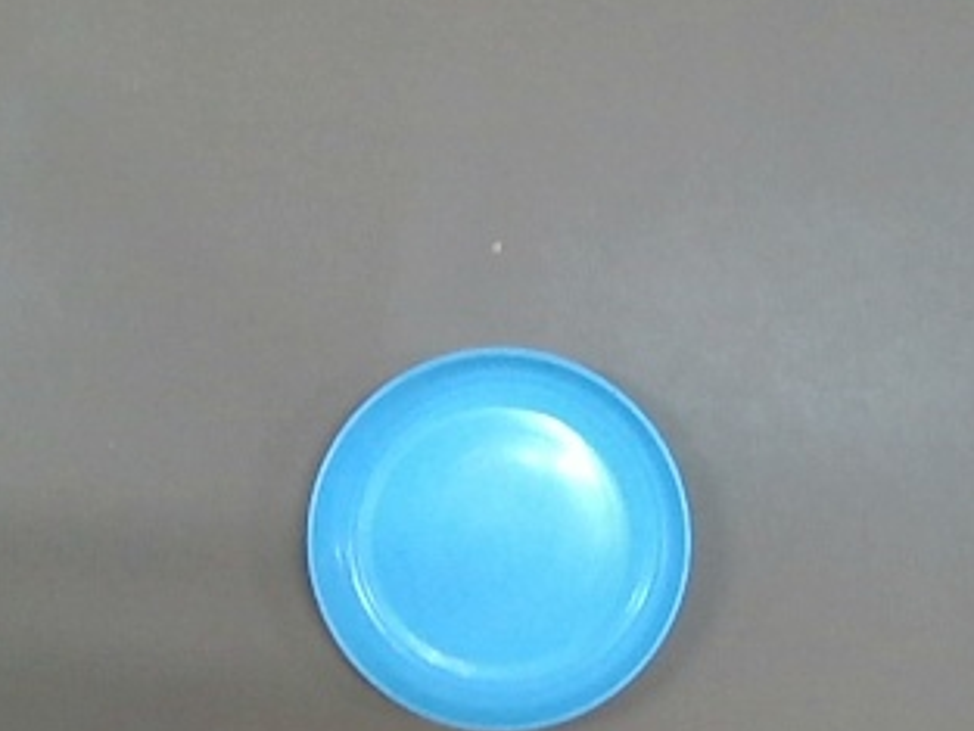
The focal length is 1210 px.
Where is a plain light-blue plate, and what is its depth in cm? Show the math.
Pixel: (499, 511)
Endpoints: (309, 539), (689, 539)
Apparent size = 689 - 309 = 380 px
Real size ≈ 19.8 cm
Depth = focal length × real size / apparent size = 1210 × 19.8 / 380 = 63.0 cm
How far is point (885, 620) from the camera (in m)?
0.644
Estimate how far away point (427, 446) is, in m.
0.637
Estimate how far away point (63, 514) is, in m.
0.652
